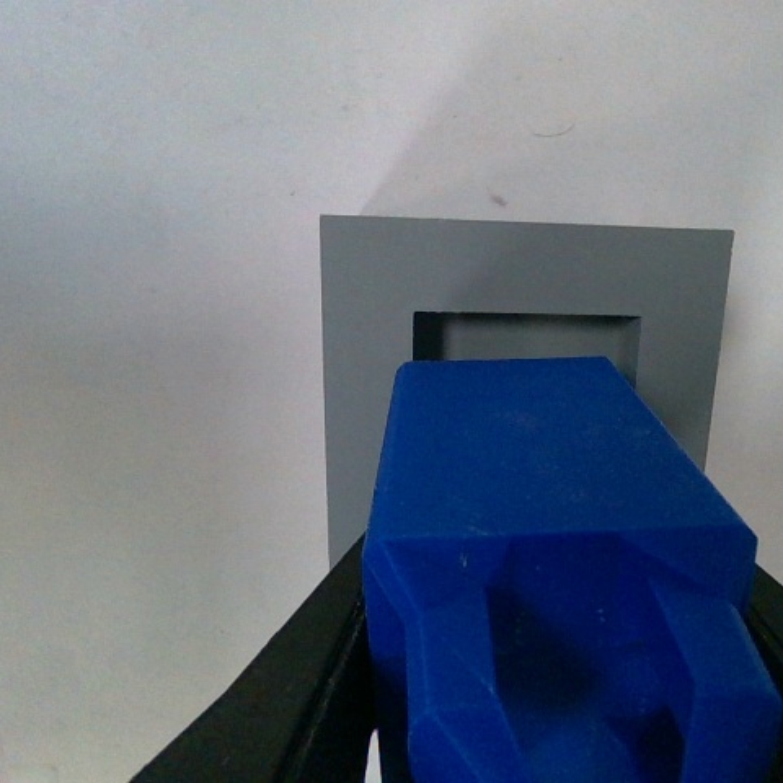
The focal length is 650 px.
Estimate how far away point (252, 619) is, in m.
0.239
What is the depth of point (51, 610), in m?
0.228
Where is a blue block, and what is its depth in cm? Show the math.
Pixel: (558, 566)
Opposite edges: (364, 570), (752, 570)
Size in the image = 752 - 364 = 388 px
True size ~ 4.3 cm
Depth = focal length * true size / size in the image = 650 * 4.3 / 388 = 7.2 cm
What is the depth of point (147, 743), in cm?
24.3
